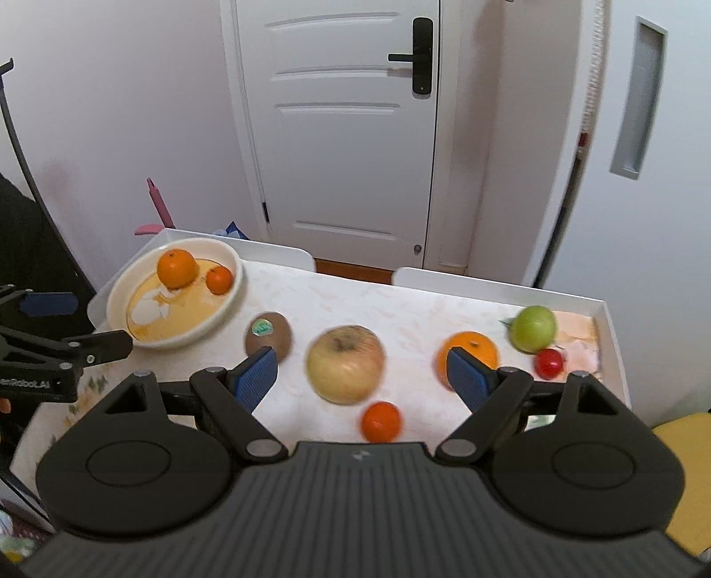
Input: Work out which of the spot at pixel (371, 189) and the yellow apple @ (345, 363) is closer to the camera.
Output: The yellow apple @ (345, 363)
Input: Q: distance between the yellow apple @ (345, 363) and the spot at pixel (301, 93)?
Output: Roughly 116.7 centimeters
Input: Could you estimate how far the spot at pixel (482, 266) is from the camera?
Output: Roughly 93.9 centimeters
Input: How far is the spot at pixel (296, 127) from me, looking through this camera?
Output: Roughly 122.7 centimeters
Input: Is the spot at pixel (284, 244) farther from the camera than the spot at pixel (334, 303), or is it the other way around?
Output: The spot at pixel (284, 244)
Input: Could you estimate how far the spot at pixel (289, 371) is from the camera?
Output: Roughly 33.1 centimeters
